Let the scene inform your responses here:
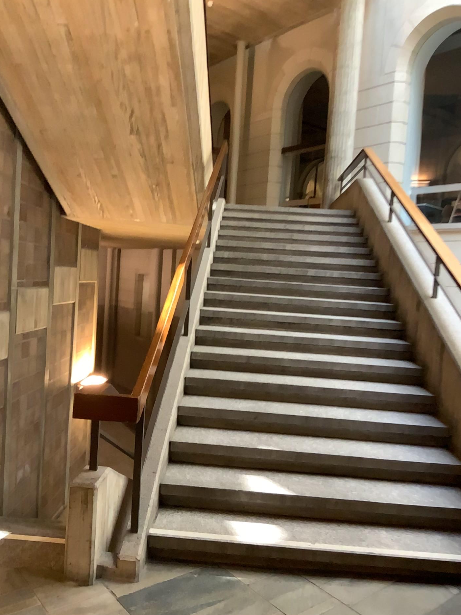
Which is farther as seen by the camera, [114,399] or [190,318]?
[190,318]

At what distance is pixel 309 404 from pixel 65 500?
6.44ft

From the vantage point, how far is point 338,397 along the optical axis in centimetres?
406

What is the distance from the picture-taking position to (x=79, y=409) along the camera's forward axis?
2.62 m

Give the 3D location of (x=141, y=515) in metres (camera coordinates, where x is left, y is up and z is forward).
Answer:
(0.50, -1.18, 2.99)

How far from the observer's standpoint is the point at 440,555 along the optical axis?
282 centimetres

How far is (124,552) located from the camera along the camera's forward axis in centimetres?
282

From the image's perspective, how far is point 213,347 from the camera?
4547 mm

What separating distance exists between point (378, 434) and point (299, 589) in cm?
137

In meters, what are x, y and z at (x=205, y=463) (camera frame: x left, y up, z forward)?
(0.16, -1.03, 3.47)

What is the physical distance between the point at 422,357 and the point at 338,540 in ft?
6.37

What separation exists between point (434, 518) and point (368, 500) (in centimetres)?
40

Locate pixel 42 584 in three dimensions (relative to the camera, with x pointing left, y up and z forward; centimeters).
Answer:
(92, -136, 260)

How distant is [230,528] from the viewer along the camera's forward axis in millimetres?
2993

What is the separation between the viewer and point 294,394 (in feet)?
13.3

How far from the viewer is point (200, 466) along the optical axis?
11.3 ft

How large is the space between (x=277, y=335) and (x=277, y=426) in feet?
3.79

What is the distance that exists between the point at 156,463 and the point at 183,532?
49 centimetres

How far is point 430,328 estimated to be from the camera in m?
4.26
